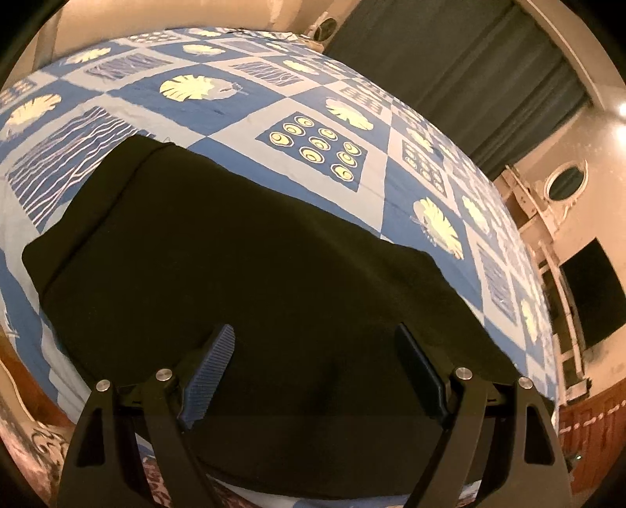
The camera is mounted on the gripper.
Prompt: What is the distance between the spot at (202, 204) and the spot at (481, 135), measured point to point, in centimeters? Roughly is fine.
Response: 343 centimeters

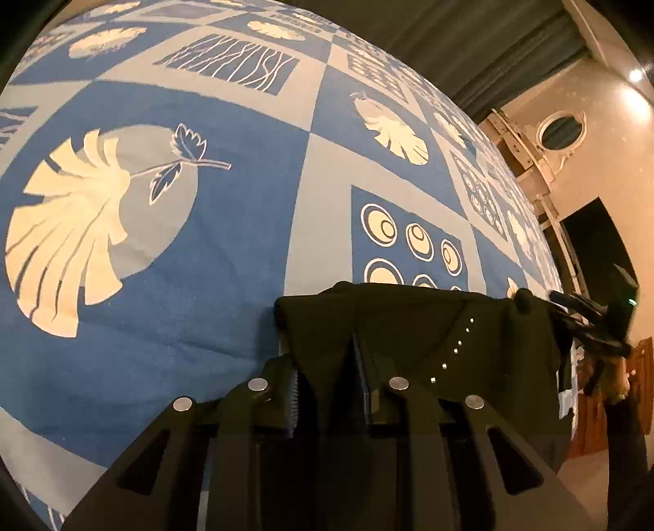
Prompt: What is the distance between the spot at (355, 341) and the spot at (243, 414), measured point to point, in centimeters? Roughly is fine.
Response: 7 centimeters

